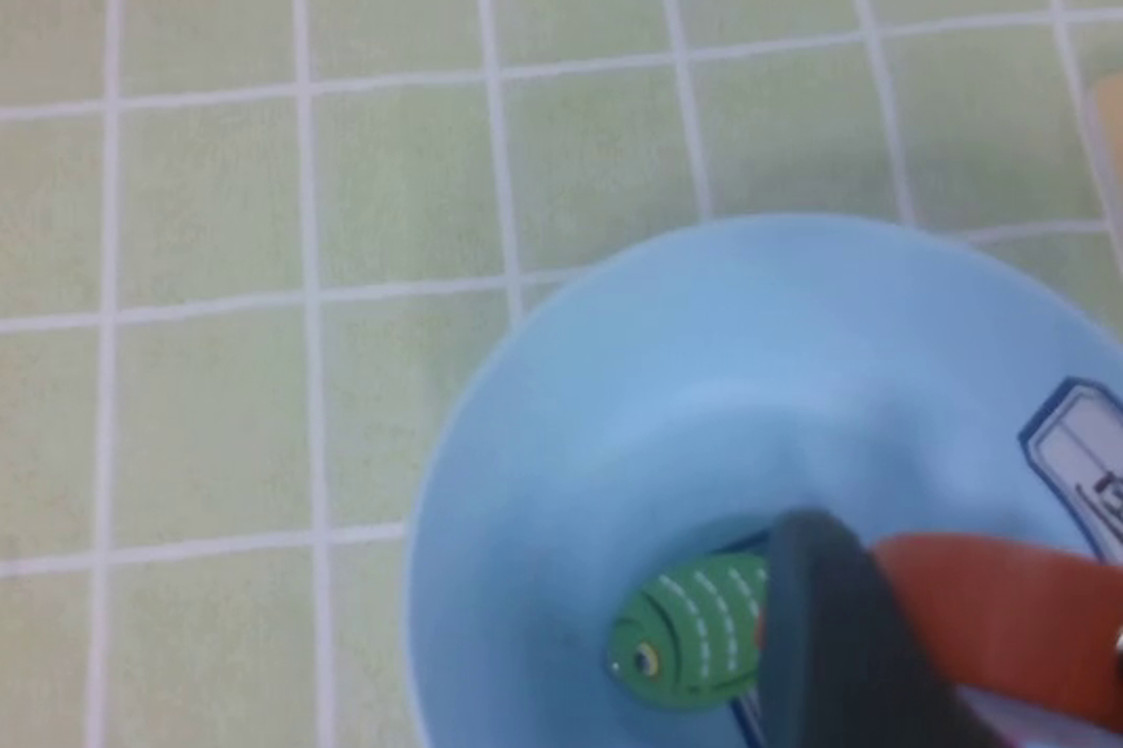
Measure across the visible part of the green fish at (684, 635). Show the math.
True span ≈ 2.4 cm
Opposite edges: (677, 709), (692, 561)
Apparent span = sqrt((692 - 677)^2 + (709 - 561)^2) = 149 px
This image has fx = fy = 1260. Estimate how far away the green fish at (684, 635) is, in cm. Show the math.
Depth = focal length * true span / apparent span = 1260 * 2.4 / 149 = 20.3 cm
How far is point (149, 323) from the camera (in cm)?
24.8
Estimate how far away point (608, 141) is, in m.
0.262
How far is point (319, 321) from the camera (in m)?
0.247
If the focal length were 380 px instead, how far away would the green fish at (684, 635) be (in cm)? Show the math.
Depth = focal length * true span / apparent span = 380 * 2.4 / 149 = 6.1 cm
